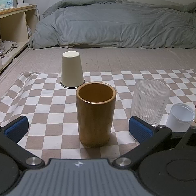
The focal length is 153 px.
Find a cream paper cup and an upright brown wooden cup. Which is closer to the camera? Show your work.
Cream paper cup: pixel (72, 69), depth: about 48.0 cm
Upright brown wooden cup: pixel (95, 114), depth: about 25.0 cm
Comparison: 25.0 < 48.0
Closer to the camera: upright brown wooden cup
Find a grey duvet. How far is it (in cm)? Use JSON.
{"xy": [130, 24], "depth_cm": 108.4}
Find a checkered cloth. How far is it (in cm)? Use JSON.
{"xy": [46, 108], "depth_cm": 41.2}
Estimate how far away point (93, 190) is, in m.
0.04
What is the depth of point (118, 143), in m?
0.30
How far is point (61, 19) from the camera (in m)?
1.07
